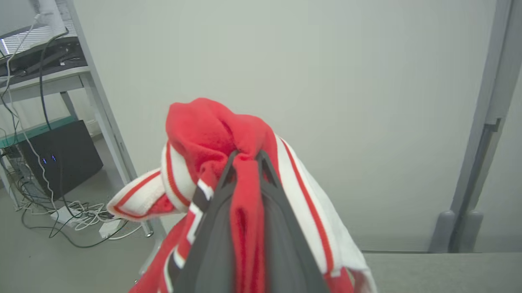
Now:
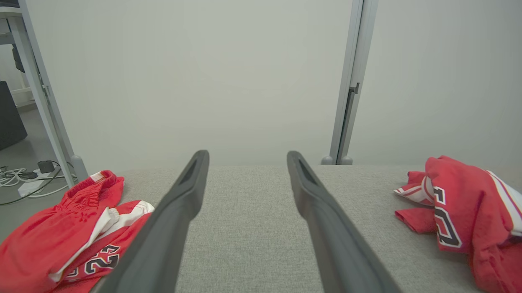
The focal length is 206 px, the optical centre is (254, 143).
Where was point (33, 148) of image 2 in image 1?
[109, 178]
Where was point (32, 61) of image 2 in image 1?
[105, 117]
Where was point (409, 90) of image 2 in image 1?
out of view
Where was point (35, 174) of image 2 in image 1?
[112, 215]
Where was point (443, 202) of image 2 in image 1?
out of view
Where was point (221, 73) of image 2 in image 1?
[307, 119]
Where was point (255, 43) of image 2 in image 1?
[352, 79]
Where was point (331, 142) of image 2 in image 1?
[454, 193]
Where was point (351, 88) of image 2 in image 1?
[487, 125]
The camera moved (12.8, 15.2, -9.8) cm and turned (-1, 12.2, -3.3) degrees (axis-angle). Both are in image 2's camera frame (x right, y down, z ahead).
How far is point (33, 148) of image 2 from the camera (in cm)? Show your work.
Same point in image 1: (109, 178)
Lens distortion: too large to triangulate
Depth by eye ≈ 130.5 cm
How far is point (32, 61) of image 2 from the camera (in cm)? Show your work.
Same point in image 1: (105, 117)
Lens distortion: too large to triangulate
Depth by eye ≈ 66.3 cm
